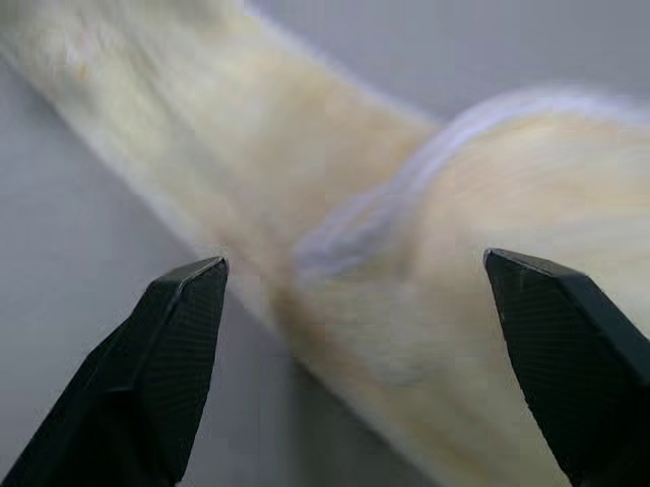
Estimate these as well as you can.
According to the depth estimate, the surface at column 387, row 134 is 6.5 inches from the camera.
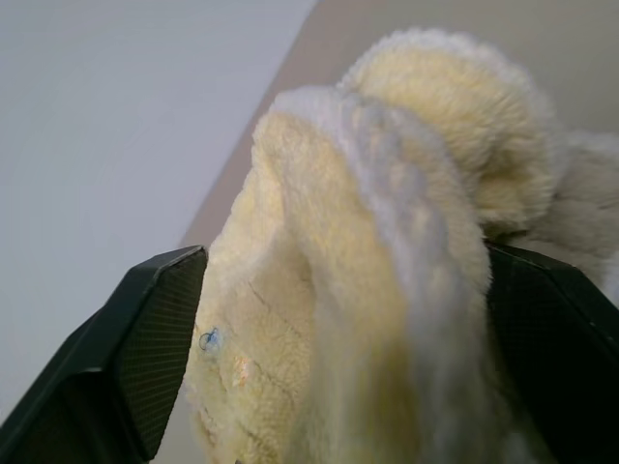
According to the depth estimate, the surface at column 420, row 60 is 3.4 inches from the camera.
